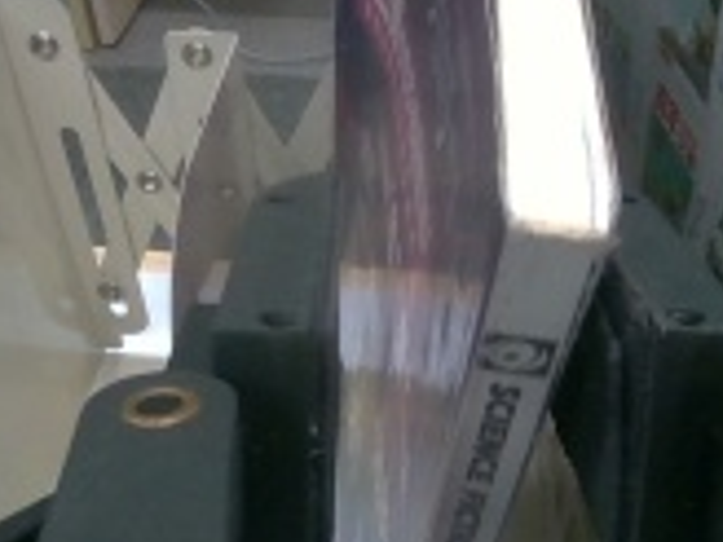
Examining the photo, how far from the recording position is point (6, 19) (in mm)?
285

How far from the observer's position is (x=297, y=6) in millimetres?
1830

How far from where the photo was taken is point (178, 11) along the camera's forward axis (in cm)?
182.1

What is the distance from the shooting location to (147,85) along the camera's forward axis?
5.390ft

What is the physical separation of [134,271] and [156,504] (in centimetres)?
31.5

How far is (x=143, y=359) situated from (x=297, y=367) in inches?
13.02

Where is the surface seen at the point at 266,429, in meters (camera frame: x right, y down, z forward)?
(-0.007, 0.012, 0.076)

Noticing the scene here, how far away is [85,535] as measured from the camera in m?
0.058

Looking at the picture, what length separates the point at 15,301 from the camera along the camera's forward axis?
32.0 centimetres

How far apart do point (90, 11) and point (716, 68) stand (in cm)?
169.9

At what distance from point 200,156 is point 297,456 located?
0.188m

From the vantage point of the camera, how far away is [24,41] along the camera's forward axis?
0.291 metres

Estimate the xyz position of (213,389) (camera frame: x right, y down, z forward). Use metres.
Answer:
(-0.011, 0.009, 0.071)

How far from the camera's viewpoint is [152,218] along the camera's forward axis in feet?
1.132

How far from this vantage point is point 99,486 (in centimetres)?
6.2

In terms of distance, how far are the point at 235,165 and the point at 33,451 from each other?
133 mm

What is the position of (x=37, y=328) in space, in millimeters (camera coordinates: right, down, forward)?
(-113, 20, 338)
